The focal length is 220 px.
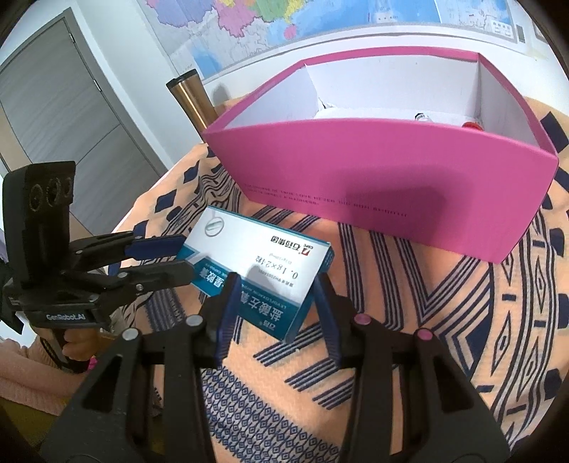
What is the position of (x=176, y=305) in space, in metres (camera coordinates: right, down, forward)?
(-0.106, 0.087, 0.206)

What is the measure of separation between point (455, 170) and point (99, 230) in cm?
162.0

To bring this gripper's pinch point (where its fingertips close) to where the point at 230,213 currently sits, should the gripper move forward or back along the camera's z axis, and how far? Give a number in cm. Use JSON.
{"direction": "forward", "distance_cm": 4.2}

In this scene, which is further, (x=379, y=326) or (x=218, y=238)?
(x=218, y=238)

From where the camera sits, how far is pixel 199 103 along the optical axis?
45.3 cm

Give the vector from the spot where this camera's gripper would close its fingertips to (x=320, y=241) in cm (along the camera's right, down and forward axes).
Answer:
(2.6, -2.6, 0.3)

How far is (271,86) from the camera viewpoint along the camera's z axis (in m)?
0.26

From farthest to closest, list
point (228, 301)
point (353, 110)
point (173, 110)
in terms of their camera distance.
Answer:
point (173, 110)
point (353, 110)
point (228, 301)

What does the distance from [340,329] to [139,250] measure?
0.17 m

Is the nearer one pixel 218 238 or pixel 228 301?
pixel 228 301

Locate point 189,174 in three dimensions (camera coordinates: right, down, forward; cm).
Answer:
(-17.9, -10.1, 42.1)

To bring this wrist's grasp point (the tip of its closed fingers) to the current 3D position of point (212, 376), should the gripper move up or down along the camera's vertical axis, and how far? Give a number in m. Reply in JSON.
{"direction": "down", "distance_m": 0.087}

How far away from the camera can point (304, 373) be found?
0.405 ft

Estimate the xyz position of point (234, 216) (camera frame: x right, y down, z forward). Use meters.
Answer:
(-0.032, -0.006, 0.168)

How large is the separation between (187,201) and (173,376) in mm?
332

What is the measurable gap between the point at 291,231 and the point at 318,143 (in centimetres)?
6.0

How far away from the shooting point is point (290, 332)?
0.380ft

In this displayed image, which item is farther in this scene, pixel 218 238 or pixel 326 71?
pixel 326 71

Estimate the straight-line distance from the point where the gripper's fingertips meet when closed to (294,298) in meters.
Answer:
0.01

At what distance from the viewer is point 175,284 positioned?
0.14 m

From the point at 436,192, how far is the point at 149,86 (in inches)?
45.30

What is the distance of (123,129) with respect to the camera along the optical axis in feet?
3.48

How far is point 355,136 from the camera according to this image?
11.3 centimetres

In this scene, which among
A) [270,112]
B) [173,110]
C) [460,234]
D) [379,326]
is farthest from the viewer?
[173,110]

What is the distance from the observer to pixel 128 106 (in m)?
1.02

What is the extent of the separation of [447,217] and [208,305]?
151mm

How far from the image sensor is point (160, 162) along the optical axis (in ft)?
4.34
